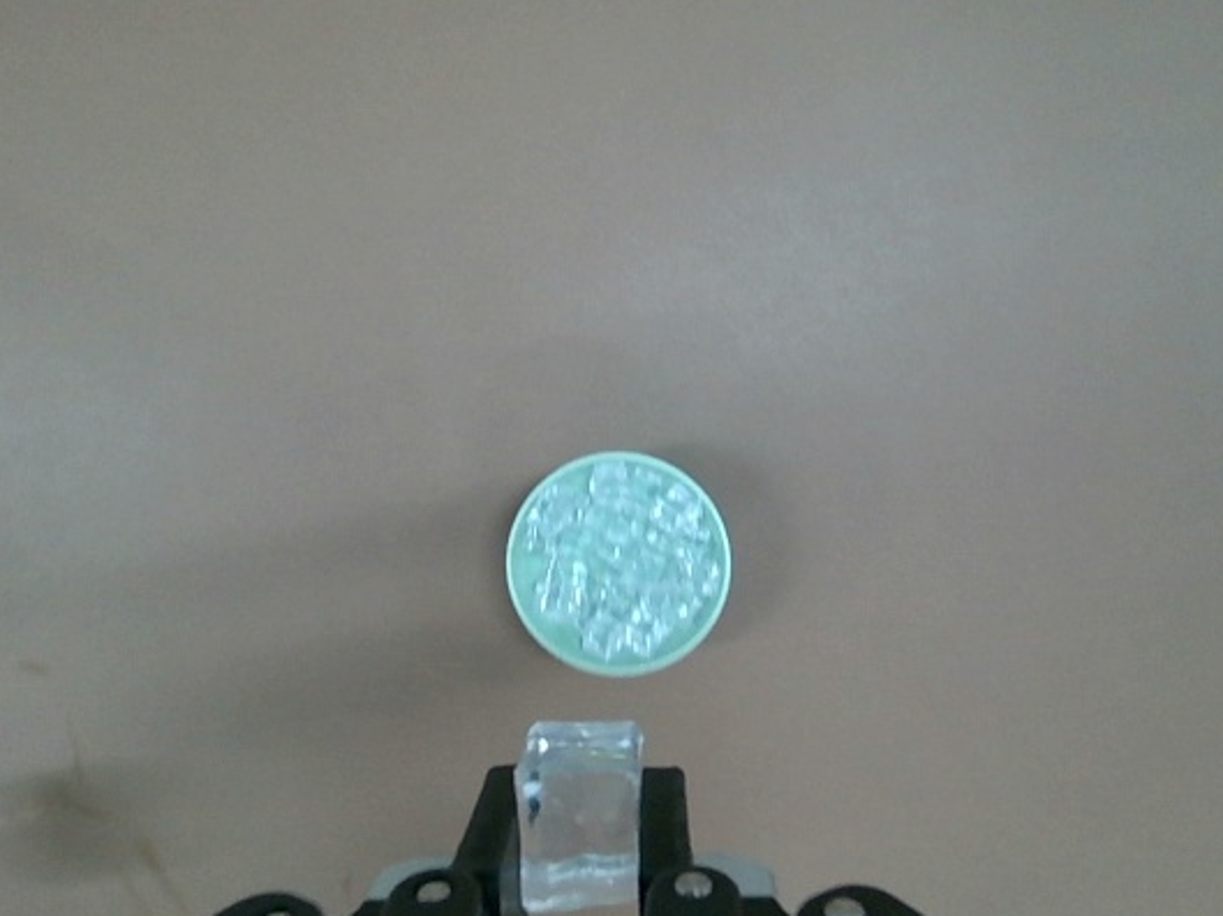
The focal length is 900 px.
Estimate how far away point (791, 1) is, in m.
0.541
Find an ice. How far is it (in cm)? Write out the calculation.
Location: (579, 776)
Opposite edges: (579, 722), (579, 907)
Span in the image = 907 - 722 = 185 px
Physical span ≈ 3.1 cm
Depth = focal length × physical span / span in the image = 900 × 3.1 / 185 = 15.1 cm
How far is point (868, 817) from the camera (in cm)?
60.6
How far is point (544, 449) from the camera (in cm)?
57.8
